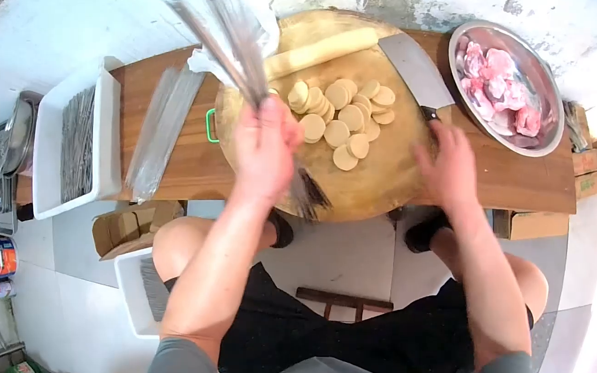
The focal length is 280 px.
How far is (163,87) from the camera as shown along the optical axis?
63.7cm

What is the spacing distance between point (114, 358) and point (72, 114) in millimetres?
1332

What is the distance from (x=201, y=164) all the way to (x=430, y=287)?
79.9 centimetres

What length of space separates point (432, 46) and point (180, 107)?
2.094 ft

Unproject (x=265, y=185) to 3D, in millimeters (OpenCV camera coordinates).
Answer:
(-33, -1, 287)

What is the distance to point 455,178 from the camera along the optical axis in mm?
359

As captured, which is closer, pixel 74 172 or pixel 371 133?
pixel 371 133

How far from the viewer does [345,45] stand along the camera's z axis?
49.5 centimetres

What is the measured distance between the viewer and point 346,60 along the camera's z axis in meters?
0.54

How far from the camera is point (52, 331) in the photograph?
108.0 centimetres

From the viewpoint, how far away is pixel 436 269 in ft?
2.73

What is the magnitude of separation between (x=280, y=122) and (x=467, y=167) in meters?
0.28

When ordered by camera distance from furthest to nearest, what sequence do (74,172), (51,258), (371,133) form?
(51,258)
(74,172)
(371,133)

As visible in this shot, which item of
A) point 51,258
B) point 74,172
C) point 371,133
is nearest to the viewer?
point 371,133

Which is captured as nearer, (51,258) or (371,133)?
(371,133)

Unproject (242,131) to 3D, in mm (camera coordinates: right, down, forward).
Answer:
(-55, -56, 275)

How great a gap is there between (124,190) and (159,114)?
0.729 ft

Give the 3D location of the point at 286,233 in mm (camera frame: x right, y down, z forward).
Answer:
(-36, 137, 823)

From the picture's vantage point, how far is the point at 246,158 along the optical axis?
10.80 inches

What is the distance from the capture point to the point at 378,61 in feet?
1.70

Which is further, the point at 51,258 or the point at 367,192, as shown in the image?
the point at 51,258

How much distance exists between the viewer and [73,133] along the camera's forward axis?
631 mm

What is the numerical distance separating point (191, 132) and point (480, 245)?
2.036 feet
